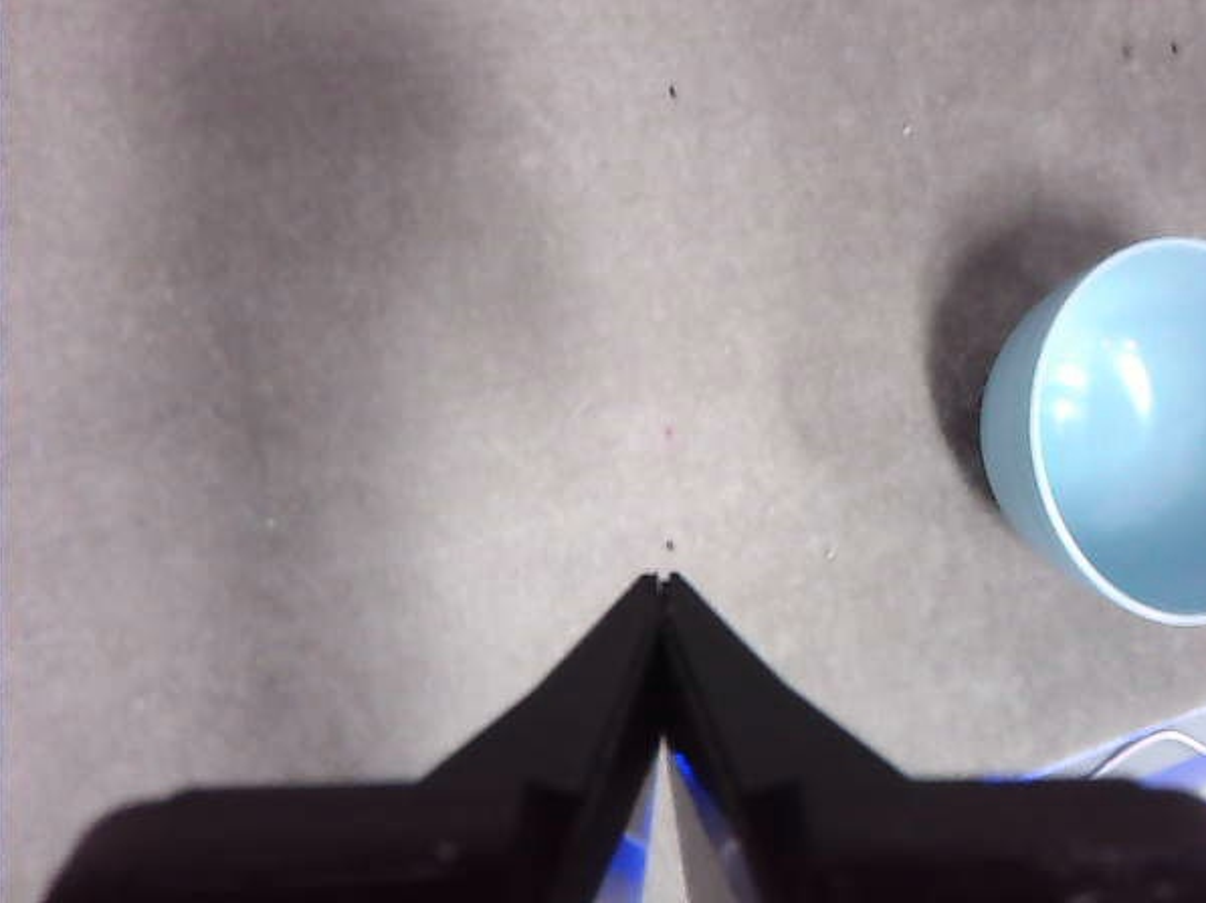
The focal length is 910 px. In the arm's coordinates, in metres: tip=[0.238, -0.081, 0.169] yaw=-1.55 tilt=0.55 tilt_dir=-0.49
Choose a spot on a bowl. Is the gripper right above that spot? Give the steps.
Bowl: pixel (1150, 429)
Where the gripper would land: (512, 577)
Error right in the image ≈ 0.235 m
Error up in the image ≈ 0.049 m
Image right, in the arm's axes = (cos(yaw), sin(yaw)) = (cos(-1.55), sin(-1.55)) = (0.021, -1.000)
Image up, in the arm's axes = (-sin(yaw), cos(yaw)) = (1.000, 0.021)
Move = error right × image right + error up × image up = 0.235 × (0.021, -1.000) + 0.049 × (1.000, 0.021) = (0.054, -0.234) m
New position = tip + move = (0.238, -0.081) + (0.054, -0.234) = (0.292, -0.315) m
Length of the move = √(0.054² + (-0.234)²) = 0.240 m
Lined up (within 0.02 m)? 0.240 ≥ 0.02, so no
